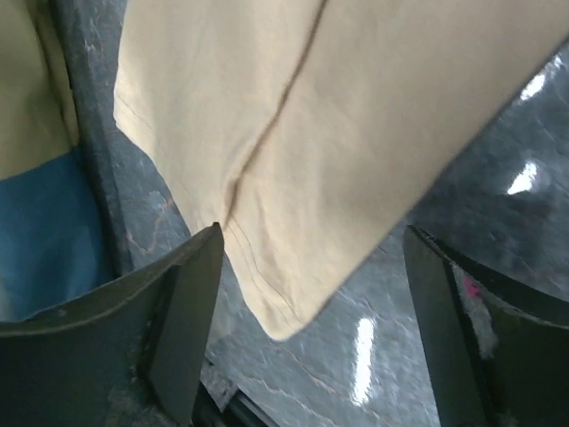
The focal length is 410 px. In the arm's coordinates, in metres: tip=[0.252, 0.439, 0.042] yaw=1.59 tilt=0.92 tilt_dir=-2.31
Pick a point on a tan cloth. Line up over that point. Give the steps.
Tan cloth: pixel (308, 72)
Spot straight below the gripper: (360, 215)
Offset right in the image ≈ -0.027 m
Offset up in the image ≈ 0.058 m
Image right, in the arm's axes = (cos(yaw), sin(yaw)) = (cos(1.59), sin(1.59)) = (-0.019, 1.000)
Image up, in the arm's axes = (-sin(yaw), cos(yaw)) = (-1.000, -0.019)
Move = offset right × image right + offset up × image up = -0.027 × (-0.019, 1.000) + 0.058 × (-1.000, -0.019) = (-0.057, -0.028) m
Target = tip + move = (0.252, 0.439) + (-0.057, -0.028) = (0.195, 0.411) m
Distance to move = √((-0.057)² + (-0.028)²) = 0.064 m
Already lined up (within 0.02 m)? 0.064 ≥ 0.02, so no
